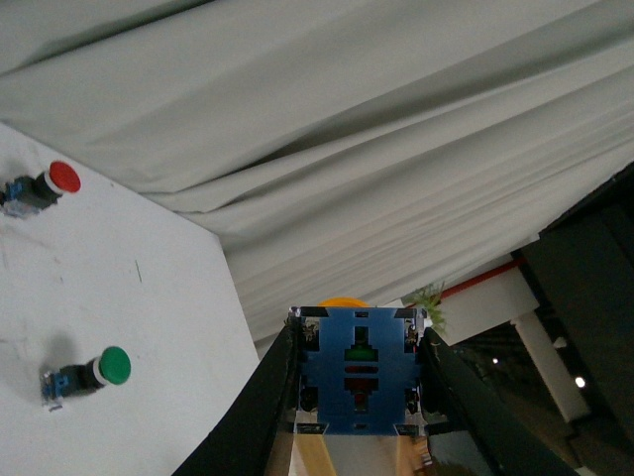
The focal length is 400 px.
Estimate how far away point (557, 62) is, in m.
0.718
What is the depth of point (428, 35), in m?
0.547
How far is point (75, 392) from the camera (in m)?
0.377
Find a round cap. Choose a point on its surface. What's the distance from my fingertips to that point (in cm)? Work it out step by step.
Where the fingertips would meet: pixel (352, 327), depth: about 10.2 cm
Round cap: pixel (115, 367), depth: about 38.1 cm
Forward = object depth - fingertip depth = 38.1 - 10.2 = 27.9 cm
Right of the fingertips: about -20.5 cm
Down from the fingertips: about 9.9 cm
Straight-line distance = sqrt(forward^2 + right^2 + down^2) = sqrt(27.9^2 + (-20.5)^2 + 9.9^2) = 36.0 cm
